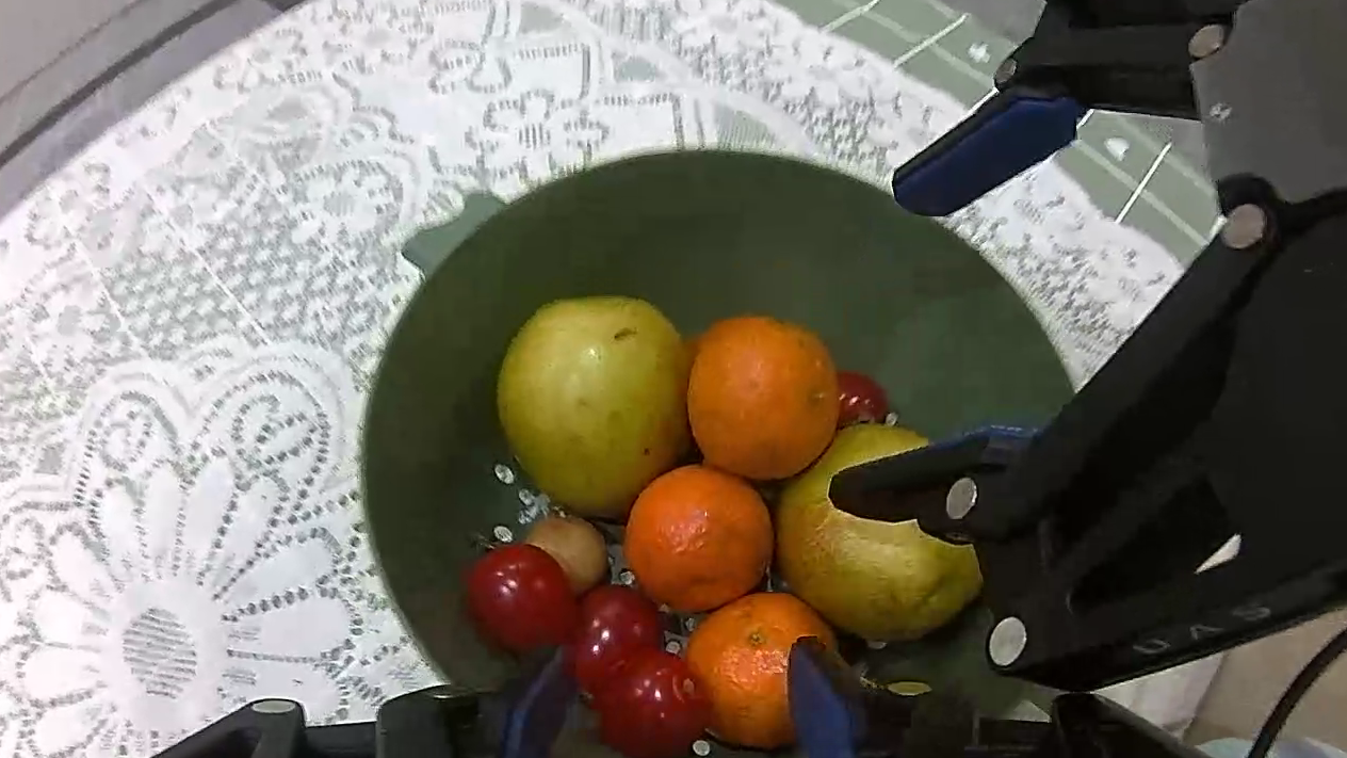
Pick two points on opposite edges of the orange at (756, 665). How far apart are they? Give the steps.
Physical size ~ 4.7 cm
Edge pixels: (714, 736), (797, 598)
Apparent size = sqrt((797 - 714)**2 + (736 - 598)**2) = 161 px
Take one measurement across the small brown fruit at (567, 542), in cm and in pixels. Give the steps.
Physical size ~ 2.7 cm
Edge pixels: (543, 518), (604, 579)
Apparent size = sqrt((604 - 543)**2 + (579 - 518)**2) = 86 px
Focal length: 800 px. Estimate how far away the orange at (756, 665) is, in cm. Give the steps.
Distance from the camera = focal length * physical size / apparent size = 800 * 4.7 / 161 = 23.4 cm
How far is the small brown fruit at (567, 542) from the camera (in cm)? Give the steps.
Distance from the camera = focal length * physical size / apparent size = 800 * 2.7 / 86 = 25.1 cm
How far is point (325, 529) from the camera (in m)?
0.266
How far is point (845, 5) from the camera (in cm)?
42.1
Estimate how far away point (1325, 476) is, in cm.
6.7
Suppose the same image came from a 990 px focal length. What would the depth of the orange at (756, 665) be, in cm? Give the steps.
Distance from the camera = focal length * physical size / apparent size = 990 * 4.7 / 161 = 28.9 cm
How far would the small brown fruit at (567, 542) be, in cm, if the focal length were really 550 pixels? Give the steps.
Distance from the camera = focal length * physical size / apparent size = 550 * 2.7 / 86 = 17.3 cm
